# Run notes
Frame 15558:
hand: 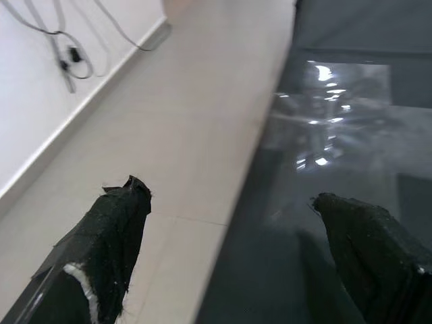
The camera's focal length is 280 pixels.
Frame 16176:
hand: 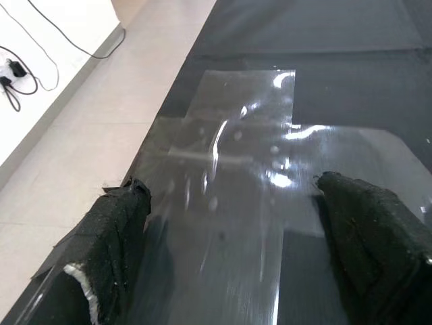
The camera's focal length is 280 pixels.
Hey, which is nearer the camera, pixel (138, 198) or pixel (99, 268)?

Pixel (99, 268)

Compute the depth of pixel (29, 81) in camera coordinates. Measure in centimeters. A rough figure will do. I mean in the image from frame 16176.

107cm

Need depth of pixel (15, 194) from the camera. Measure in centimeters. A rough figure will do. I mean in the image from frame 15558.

93cm

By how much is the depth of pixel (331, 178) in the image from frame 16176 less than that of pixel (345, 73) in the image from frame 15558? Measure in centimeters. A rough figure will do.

13cm

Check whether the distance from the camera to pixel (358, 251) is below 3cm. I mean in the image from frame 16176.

No

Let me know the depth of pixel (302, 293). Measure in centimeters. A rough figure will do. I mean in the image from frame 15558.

11cm

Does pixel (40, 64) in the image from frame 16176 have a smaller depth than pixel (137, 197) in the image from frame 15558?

No

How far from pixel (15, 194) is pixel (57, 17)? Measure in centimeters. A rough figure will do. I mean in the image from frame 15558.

64cm

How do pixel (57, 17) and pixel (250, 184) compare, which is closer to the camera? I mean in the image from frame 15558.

Pixel (250, 184)

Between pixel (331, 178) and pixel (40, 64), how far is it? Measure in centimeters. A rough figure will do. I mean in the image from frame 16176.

133cm

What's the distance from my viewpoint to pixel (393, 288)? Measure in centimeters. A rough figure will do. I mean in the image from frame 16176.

6cm

